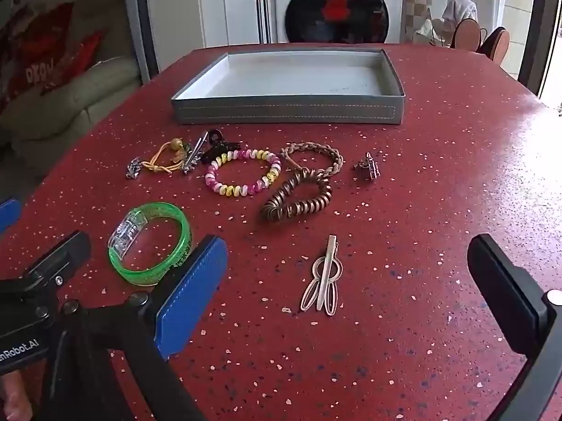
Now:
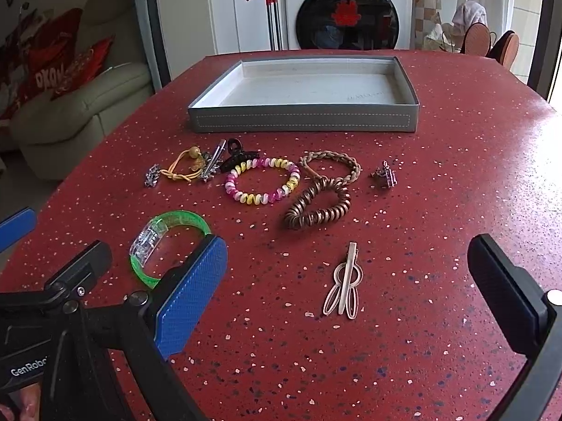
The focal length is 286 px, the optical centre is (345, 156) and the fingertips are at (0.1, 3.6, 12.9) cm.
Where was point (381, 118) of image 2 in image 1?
[365, 110]
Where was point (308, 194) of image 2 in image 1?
[288, 186]
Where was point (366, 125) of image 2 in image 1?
[350, 117]
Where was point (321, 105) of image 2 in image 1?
[304, 96]
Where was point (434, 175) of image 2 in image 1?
[419, 167]
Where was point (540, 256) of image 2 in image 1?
[529, 251]
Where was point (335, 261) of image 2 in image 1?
[314, 255]
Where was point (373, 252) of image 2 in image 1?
[354, 246]
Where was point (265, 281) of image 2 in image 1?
[242, 275]
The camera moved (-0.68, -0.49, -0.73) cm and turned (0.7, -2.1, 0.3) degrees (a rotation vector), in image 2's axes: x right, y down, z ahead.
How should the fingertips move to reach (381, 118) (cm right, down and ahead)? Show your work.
In image 1: (365, 110)
Lens distortion: small
Without the rotation = (365, 110) rotated by (-0.7, 2.1, -0.3) degrees = (375, 113)
Parallax in x = 375 - 381 = -6 px, too small to triangulate
Depth ≈ 32.8 cm
Right of the camera = (x - centre x) × depth / focal length = (381 - 345) × 32.8 / 286 = 4.1 cm
Down from the camera = (y - centre y) × depth / focal length = (118 - 156) × 32.8 / 286 = -4.4 cm
Offset = (right, down, depth) - fingertips = (4.1, -4.4, 32.8) - (0.1, 3.6, 12.9) = (4.0, -8.0, 19.9) cm
If I closed now, would that point be between the fingertips? no
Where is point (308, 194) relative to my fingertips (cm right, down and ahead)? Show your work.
In image 1: (288, 186)
Lens distortion: small
Without the rotation = (288, 186) rotated by (-0.7, 2.1, -0.3) degrees = (299, 190)
Parallax in x = 299 - 308 = -9 px, too small to triangulate
Depth ≈ 23.1 cm
Right of the camera ≈ -3.1 cm
Down from the camera ≈ 3.2 cm
Offset = (right, down, depth) - fingertips = (-3.1, 3.2, 23.1) - (0.1, 3.6, 12.9) = (-3.2, -0.4, 10.2) cm
If I closed now, would that point be between the fingertips? no
